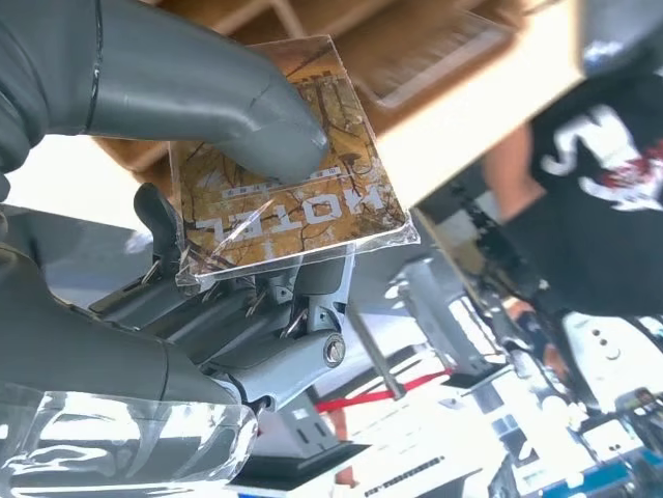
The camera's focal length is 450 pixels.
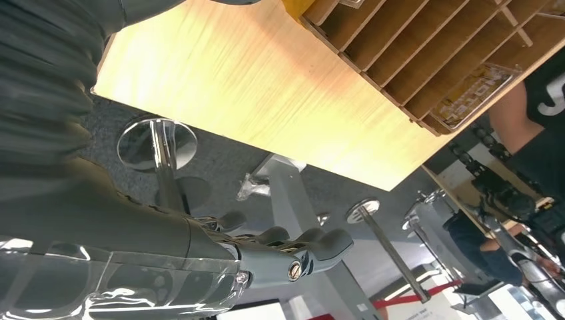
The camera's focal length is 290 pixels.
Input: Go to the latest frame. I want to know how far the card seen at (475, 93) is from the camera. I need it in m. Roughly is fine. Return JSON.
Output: {"result_m": 0.2}
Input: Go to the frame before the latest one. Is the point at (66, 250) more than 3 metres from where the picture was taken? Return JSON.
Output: {"result": false}
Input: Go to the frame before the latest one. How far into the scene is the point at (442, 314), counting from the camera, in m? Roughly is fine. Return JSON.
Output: {"result_m": 3.5}
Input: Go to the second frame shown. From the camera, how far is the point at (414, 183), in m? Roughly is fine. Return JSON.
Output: {"result_m": 2.7}
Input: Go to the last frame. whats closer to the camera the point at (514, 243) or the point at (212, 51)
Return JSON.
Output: {"result": "point at (212, 51)"}
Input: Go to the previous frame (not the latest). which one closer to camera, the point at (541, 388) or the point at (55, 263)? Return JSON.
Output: {"result": "point at (55, 263)"}
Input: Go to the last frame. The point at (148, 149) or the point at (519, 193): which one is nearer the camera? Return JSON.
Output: {"result": "point at (148, 149)"}
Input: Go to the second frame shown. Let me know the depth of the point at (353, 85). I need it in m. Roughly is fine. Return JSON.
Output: {"result_m": 0.4}
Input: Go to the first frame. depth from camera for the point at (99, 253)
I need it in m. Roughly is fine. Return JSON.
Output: {"result_m": 1.6}
